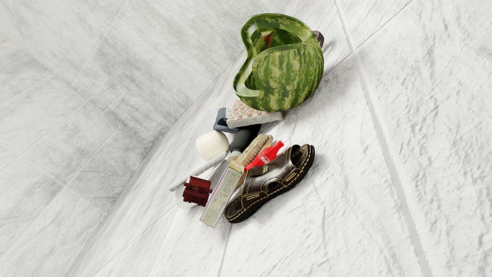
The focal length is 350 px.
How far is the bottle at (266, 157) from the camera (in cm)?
88.2
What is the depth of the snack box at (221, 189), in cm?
86.0
